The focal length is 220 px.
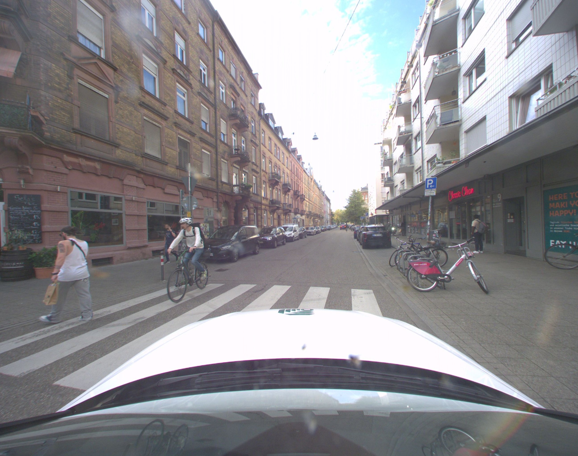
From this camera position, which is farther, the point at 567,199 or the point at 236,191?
the point at 236,191

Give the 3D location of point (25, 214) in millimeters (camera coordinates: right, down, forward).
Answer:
(-8836, -408, 7138)

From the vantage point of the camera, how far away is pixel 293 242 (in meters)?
21.0

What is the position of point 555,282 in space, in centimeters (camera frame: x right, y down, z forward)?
(594, 124, 490)

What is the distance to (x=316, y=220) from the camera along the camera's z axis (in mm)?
71689

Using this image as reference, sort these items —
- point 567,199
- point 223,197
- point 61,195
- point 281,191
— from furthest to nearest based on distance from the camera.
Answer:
1. point 281,191
2. point 223,197
3. point 61,195
4. point 567,199

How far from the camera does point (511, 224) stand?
883 centimetres

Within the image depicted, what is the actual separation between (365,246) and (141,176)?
44.2 feet

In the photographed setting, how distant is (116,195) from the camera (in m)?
9.72

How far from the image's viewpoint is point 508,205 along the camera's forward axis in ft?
29.0

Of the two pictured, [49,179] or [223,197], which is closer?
[49,179]

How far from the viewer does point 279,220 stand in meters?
34.5

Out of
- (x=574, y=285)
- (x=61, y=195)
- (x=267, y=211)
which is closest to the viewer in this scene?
(x=574, y=285)

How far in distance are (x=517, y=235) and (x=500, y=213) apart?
3.38 feet

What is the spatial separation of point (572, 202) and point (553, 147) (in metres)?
1.62

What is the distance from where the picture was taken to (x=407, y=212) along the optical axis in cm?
2309

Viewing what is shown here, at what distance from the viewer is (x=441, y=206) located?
14.5 meters

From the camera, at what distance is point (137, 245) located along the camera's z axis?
412 inches

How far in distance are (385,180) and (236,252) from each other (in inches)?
896

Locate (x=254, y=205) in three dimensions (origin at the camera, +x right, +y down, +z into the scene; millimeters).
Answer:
(-4382, -2400, 24591)

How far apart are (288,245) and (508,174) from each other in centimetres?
1412

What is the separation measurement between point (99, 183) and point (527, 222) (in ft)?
54.6
